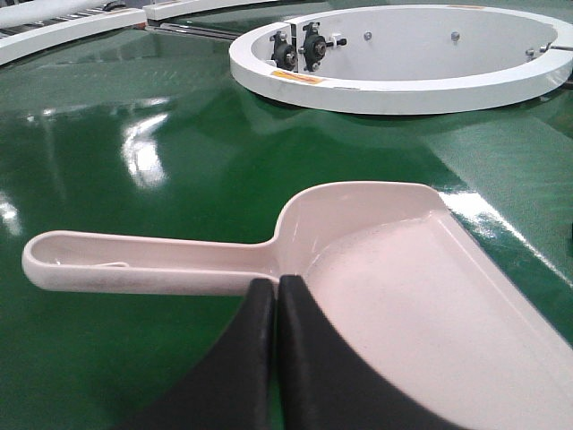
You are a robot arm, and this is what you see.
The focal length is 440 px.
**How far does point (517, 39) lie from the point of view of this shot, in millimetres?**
879 mm

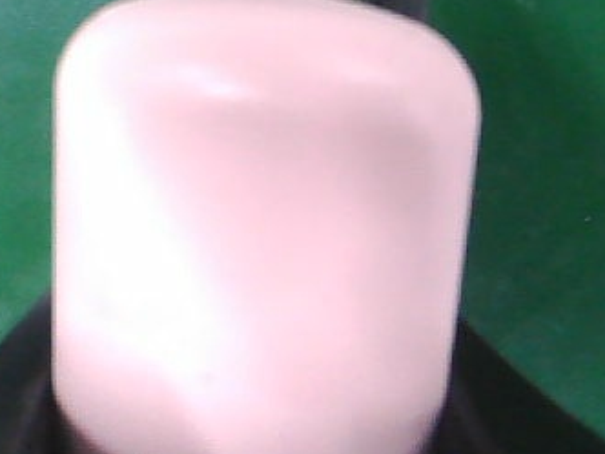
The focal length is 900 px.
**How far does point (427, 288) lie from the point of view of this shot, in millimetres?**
89 mm

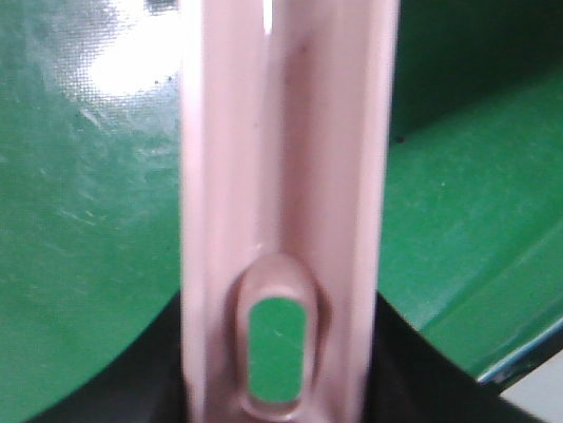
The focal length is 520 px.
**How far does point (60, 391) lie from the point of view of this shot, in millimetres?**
253 mm

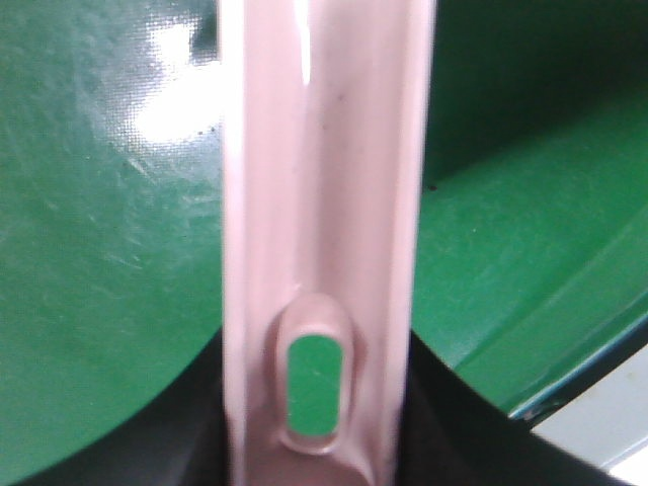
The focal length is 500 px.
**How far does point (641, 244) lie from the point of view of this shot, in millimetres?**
178 mm

